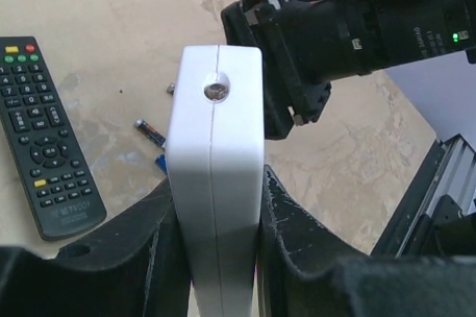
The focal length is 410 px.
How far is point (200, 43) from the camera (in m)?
0.51
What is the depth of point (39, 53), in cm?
35.4
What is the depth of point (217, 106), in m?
0.08
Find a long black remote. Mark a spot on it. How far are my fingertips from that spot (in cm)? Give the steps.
Where the fingertips would meet: at (225, 172), depth ≈ 14.8 cm
Long black remote: at (55, 174), depth ≈ 29.9 cm
Forward = object depth - fingertip depth = 29.9 - 14.8 = 15.1 cm
Right of the fingertips ≈ -13.4 cm
Down from the fingertips ≈ 2.7 cm
Straight-line distance = √(forward² + right² + down²) = √(15.1² + (-13.4)² + 2.7²) = 20.4 cm
